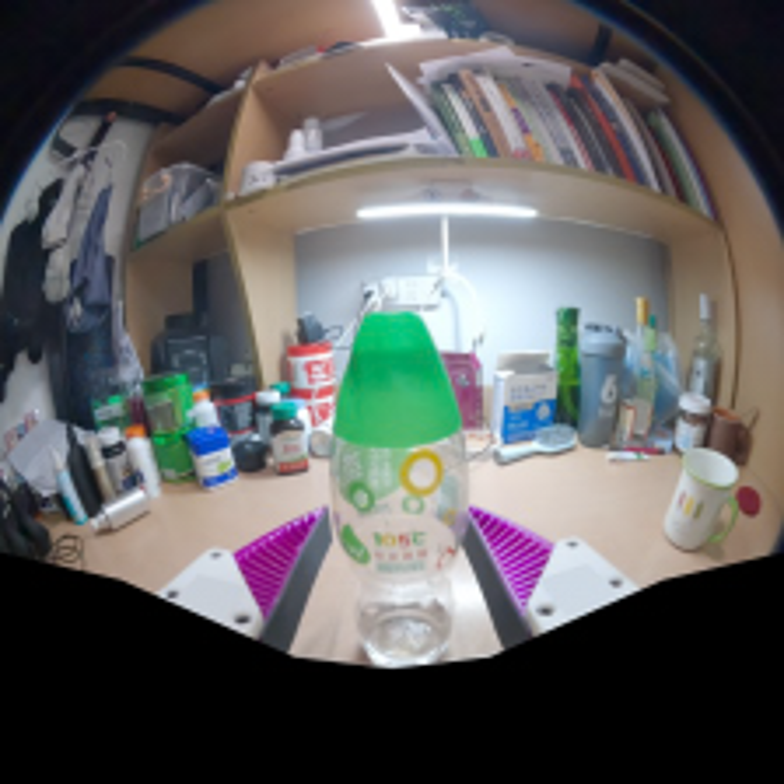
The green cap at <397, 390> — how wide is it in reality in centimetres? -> 3.9
